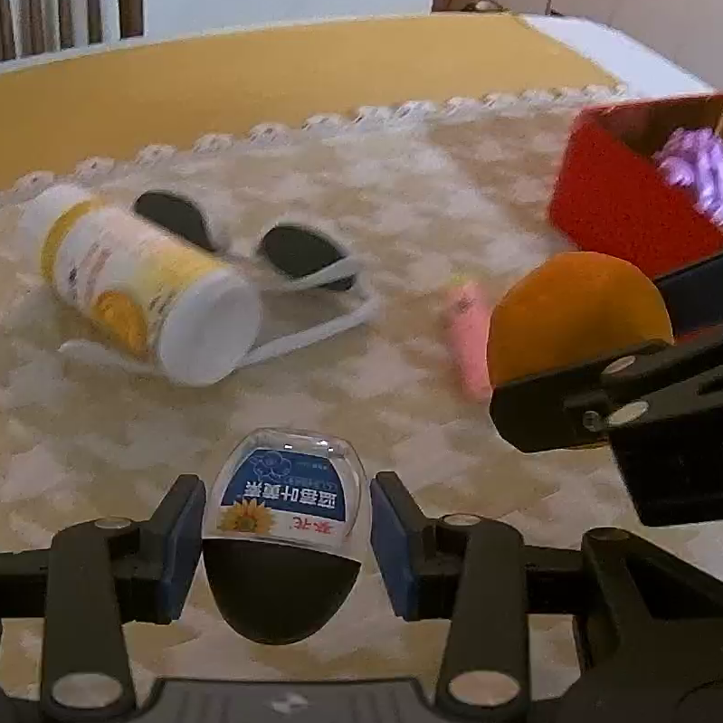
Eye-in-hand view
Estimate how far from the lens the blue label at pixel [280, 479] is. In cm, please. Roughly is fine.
Maybe 15cm.
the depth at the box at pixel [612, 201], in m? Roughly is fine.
About 0.29m from the camera.
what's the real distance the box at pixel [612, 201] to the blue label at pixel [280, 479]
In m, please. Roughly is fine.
Straight line: 0.23m.
